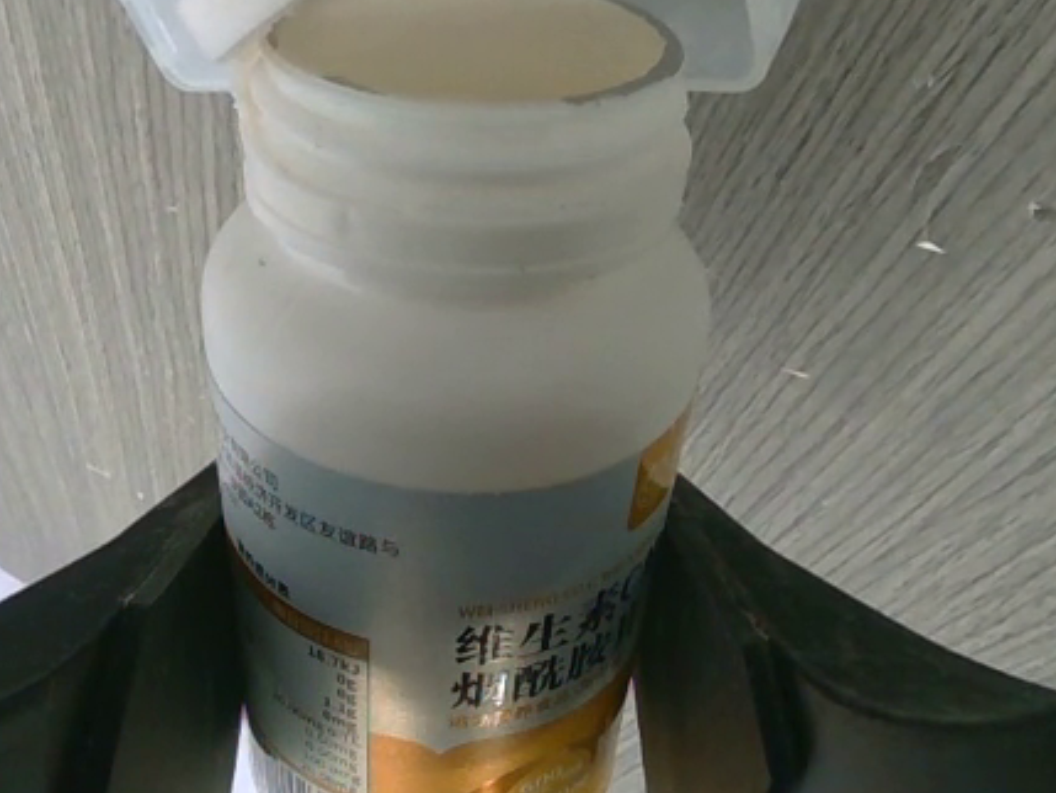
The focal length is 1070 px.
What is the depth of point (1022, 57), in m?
0.11
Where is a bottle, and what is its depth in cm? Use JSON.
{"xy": [451, 279], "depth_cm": 8.4}
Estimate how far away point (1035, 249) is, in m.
0.13
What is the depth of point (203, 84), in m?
0.15
